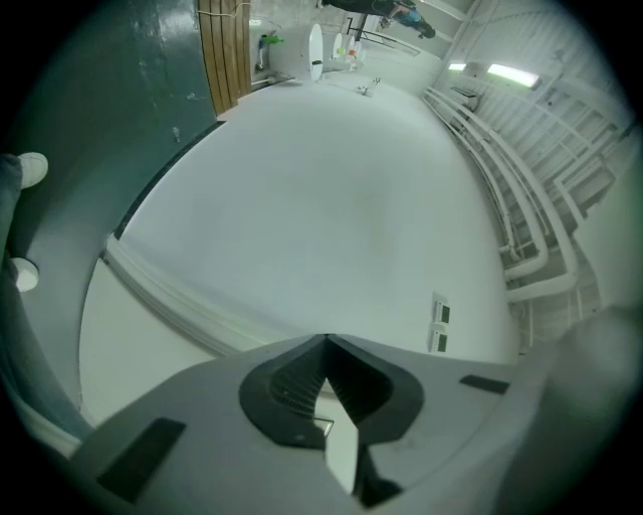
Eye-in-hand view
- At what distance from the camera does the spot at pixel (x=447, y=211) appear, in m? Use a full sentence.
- From the lens, the spot at pixel (x=447, y=211) is about 0.761 m away.
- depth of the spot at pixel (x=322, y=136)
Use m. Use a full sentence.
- The spot at pixel (x=322, y=136) sits 0.782 m from the camera.
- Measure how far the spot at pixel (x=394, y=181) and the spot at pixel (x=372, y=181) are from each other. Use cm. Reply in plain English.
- Straight-line distance, the spot at pixel (x=394, y=181) to the spot at pixel (x=372, y=181): 15.5 cm.
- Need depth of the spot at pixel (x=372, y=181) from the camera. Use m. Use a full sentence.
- Along the camera's viewing axis, the spot at pixel (x=372, y=181) is 0.699 m out.
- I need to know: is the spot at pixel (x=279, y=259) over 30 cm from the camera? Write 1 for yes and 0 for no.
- 1
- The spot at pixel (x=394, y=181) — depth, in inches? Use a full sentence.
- The estimated depth of the spot at pixel (x=394, y=181) from the camera is 29.1 in.
